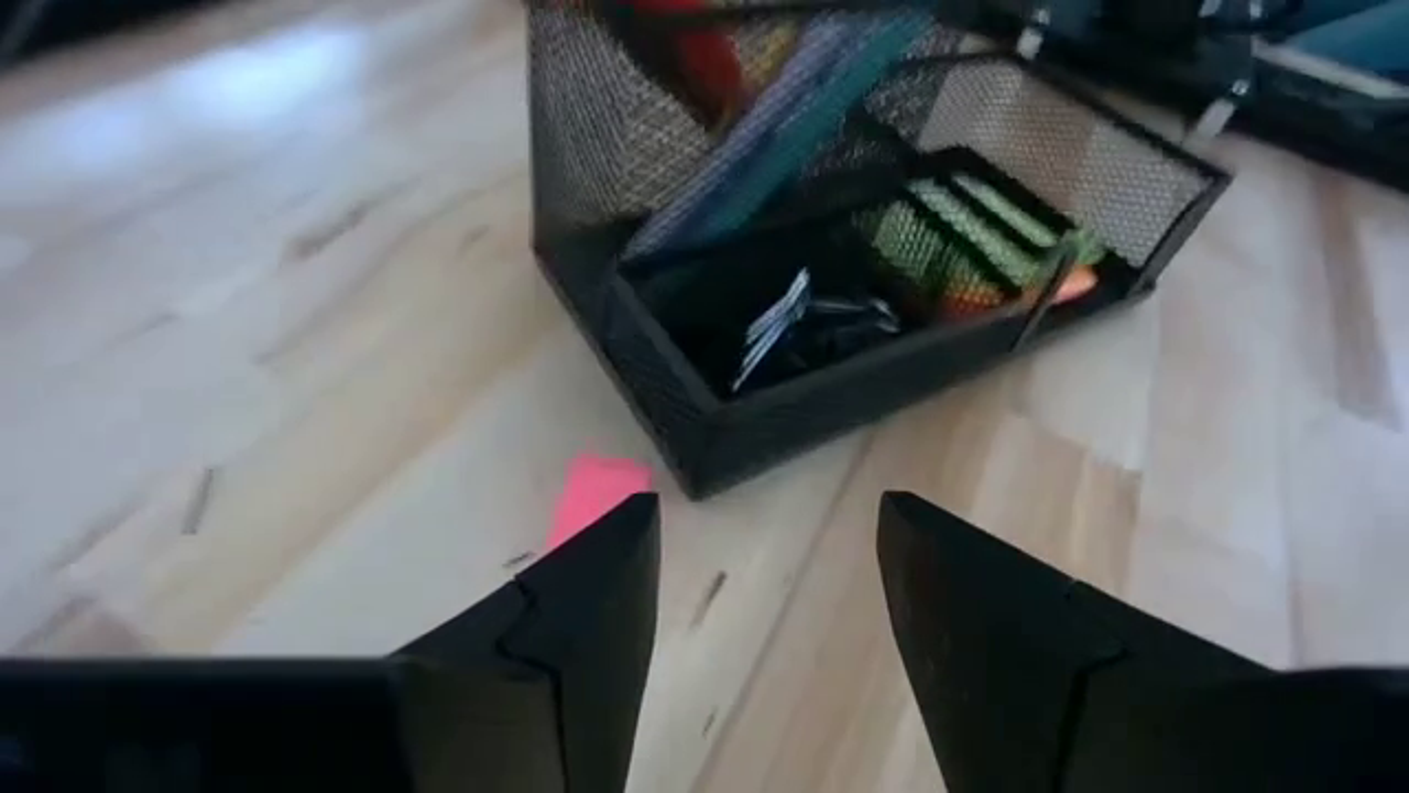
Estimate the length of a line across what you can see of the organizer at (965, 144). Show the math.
Actual size ≈ 22.2 cm
Edge pixels: (536, 248), (1178, 248)
Apparent size = 1178 - 536 = 642 px
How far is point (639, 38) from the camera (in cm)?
17.3
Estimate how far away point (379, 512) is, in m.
0.169
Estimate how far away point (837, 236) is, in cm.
23.4
